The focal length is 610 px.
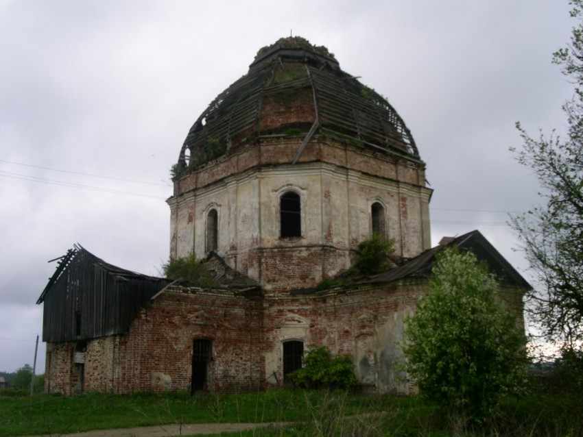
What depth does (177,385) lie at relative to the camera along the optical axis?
19.1 meters

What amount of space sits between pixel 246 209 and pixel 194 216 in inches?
138

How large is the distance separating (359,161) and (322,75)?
13.7ft

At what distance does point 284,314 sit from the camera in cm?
2127

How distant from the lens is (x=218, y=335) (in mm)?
20328

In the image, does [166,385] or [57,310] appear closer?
[166,385]

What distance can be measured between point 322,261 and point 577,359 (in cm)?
1143

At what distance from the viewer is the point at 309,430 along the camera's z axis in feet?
24.0

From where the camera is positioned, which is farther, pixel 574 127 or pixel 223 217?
pixel 223 217

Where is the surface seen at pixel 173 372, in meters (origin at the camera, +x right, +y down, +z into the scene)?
(-3.68, 4.82, 19.09)

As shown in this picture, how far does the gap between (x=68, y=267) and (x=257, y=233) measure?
7.00m

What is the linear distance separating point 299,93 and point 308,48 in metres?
3.79

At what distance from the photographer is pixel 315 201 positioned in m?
22.0

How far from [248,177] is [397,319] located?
7.98m

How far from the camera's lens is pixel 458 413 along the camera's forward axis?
1241 cm

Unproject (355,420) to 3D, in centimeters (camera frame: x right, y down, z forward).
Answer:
(70, 222, 670)

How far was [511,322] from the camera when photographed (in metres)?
13.0

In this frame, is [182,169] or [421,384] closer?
[421,384]

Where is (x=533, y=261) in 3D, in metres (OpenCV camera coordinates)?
(4.64, 0.84, 11.71)

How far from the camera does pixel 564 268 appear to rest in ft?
37.4

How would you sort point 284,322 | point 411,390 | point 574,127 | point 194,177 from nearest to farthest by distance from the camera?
1. point 574,127
2. point 411,390
3. point 284,322
4. point 194,177

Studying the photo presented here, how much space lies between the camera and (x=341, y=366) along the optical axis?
19.3m

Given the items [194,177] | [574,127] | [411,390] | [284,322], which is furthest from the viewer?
[194,177]
